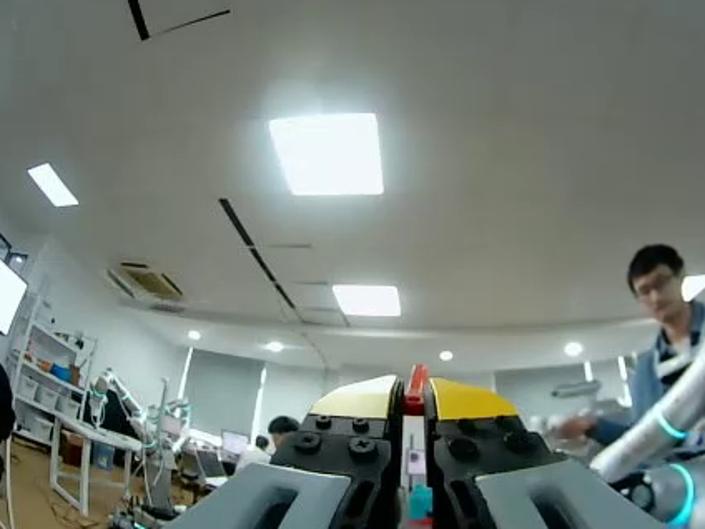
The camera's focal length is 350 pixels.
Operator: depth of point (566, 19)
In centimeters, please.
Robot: 100.9 centimeters
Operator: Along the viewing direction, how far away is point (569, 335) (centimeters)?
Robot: 363.7 centimeters
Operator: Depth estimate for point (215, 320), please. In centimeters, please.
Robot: 427.3 centimeters
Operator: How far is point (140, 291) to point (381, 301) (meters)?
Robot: 3.207 meters
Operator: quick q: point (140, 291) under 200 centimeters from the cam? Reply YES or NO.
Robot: NO
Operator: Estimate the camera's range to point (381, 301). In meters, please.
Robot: 3.369 meters
